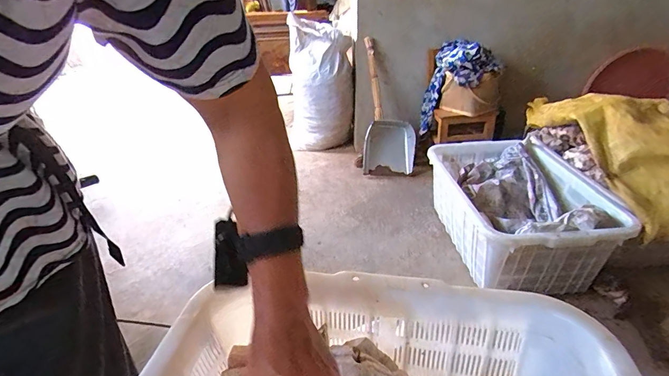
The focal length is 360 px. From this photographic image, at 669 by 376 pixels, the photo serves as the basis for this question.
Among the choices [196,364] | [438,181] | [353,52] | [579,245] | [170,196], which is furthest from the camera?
[353,52]

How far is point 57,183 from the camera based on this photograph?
0.357m

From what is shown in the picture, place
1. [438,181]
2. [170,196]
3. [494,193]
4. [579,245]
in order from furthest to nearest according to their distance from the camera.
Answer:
[170,196], [438,181], [494,193], [579,245]

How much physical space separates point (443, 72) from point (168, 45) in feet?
5.467

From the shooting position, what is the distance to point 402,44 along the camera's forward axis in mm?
1767

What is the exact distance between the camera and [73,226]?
0.359 meters

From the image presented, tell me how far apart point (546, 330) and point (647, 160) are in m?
1.010

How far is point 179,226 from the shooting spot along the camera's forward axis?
1.487m

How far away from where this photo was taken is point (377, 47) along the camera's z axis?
1775 mm

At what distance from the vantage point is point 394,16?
5.692 ft

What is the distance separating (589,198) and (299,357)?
120.6 cm

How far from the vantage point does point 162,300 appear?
3.903ft

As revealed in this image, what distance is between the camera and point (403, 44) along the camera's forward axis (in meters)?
1.770

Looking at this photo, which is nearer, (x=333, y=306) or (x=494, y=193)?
(x=333, y=306)

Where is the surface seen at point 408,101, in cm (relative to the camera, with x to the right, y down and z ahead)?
(37.8, -44.4, 182.3)

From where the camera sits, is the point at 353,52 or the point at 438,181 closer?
the point at 438,181

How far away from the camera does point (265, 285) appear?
12.64 inches

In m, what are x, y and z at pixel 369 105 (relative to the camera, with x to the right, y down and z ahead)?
(0.184, -0.437, 1.889)

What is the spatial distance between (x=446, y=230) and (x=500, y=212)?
0.766ft

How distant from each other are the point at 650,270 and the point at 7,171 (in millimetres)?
1672

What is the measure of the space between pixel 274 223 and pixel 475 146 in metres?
1.330

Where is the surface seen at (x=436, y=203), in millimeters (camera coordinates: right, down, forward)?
(419, 65, 1470)

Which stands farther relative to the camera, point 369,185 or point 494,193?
point 369,185
